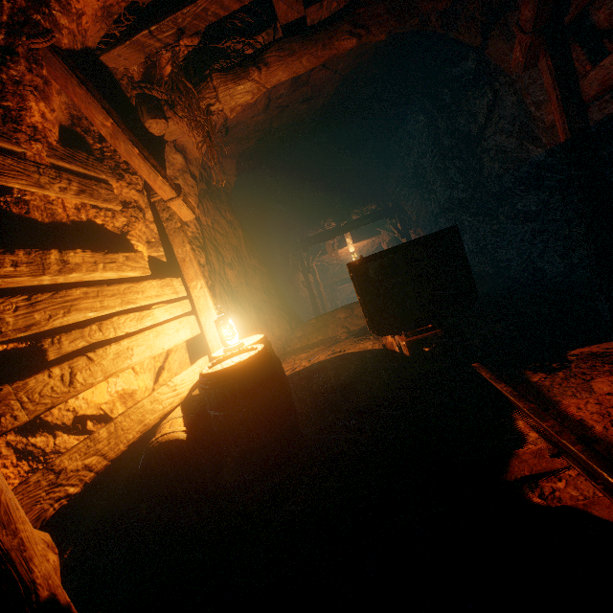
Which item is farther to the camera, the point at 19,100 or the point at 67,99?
the point at 67,99

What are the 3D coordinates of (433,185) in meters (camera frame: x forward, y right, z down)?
(8.01, 3.32, -3.17)

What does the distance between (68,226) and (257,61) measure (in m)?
2.51

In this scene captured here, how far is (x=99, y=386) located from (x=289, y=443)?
1753 millimetres

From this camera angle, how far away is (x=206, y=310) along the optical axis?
146 inches

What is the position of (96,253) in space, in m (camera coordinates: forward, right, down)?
(2.62, -1.80, -0.45)

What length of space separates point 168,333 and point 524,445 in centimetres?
315

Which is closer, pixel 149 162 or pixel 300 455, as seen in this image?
pixel 300 455

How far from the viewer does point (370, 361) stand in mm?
4371

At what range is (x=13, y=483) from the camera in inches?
84.2

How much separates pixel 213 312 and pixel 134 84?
2546 mm

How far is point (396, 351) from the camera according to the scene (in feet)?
10.8

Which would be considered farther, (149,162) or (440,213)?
(440,213)

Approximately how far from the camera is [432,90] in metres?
5.82

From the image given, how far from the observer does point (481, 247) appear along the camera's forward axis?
6.42 m

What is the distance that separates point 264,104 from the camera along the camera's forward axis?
5258mm

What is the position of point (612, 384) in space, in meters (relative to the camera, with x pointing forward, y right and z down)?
(2.11, 2.11, 0.54)

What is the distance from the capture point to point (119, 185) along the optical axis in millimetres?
3209

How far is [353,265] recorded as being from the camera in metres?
2.87

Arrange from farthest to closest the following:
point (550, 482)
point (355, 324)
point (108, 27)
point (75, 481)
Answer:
point (355, 324)
point (108, 27)
point (75, 481)
point (550, 482)

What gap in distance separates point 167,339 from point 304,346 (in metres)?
4.08

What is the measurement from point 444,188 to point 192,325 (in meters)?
6.86

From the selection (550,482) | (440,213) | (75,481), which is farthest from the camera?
(440,213)
